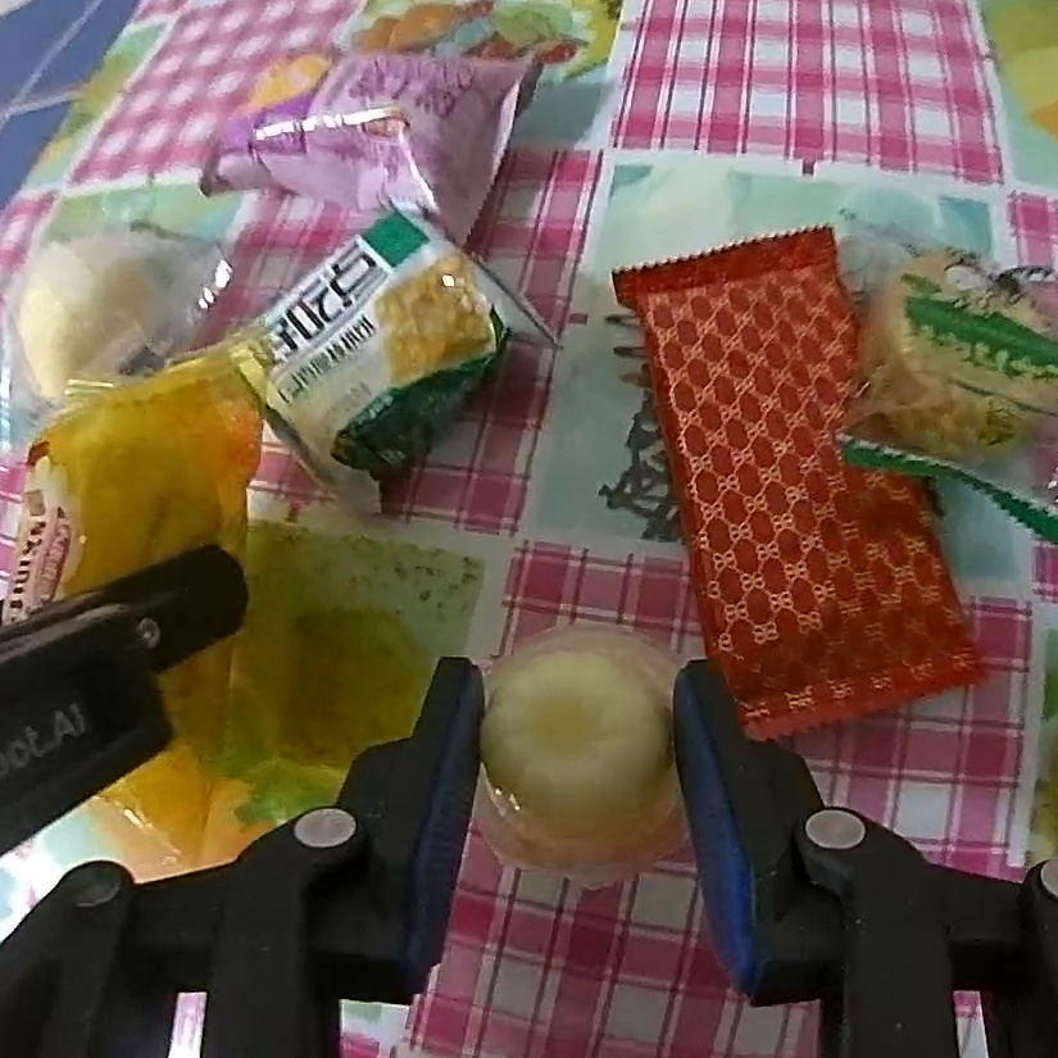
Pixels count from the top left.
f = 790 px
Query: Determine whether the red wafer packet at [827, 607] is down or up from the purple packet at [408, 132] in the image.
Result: down
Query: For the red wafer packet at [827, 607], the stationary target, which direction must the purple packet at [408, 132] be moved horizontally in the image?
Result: right
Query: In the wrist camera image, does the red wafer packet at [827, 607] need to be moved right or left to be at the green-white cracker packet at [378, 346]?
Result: left
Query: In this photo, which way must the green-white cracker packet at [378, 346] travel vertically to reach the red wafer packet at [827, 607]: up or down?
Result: down
